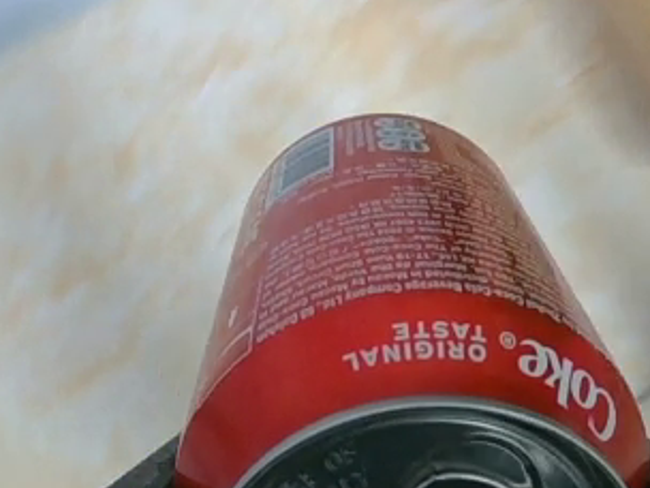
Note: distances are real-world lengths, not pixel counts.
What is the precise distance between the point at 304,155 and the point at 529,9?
1.172 ft

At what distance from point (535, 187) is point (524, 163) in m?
0.015

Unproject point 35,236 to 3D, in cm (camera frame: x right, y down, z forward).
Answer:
(-16.1, -0.3, 48.9)

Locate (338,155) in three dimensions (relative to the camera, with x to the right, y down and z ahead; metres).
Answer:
(0.003, -0.016, 0.162)

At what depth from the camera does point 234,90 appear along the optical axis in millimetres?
494

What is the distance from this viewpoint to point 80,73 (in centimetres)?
50.4

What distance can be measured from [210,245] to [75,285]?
0.257 ft

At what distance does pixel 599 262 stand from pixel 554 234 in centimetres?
3.0

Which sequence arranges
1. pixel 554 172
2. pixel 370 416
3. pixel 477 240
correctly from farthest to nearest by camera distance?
pixel 554 172 → pixel 477 240 → pixel 370 416

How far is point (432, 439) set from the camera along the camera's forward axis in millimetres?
93

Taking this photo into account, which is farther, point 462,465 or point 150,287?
point 150,287

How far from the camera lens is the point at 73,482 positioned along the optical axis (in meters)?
0.462

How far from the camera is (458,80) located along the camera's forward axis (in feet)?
1.585

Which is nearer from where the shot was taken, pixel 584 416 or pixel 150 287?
pixel 584 416

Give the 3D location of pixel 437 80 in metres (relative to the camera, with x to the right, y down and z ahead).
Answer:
(0.065, -0.092, 0.484)

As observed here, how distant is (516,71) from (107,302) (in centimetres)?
26.4

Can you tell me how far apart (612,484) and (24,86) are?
1.545 feet

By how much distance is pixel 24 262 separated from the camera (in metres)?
0.486

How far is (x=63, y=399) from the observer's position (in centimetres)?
47.1

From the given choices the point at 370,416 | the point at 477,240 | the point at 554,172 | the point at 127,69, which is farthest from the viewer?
the point at 127,69

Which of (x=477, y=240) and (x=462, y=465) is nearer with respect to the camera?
(x=462, y=465)

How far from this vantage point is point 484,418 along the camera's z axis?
0.301 ft

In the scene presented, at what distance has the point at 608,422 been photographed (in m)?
0.098
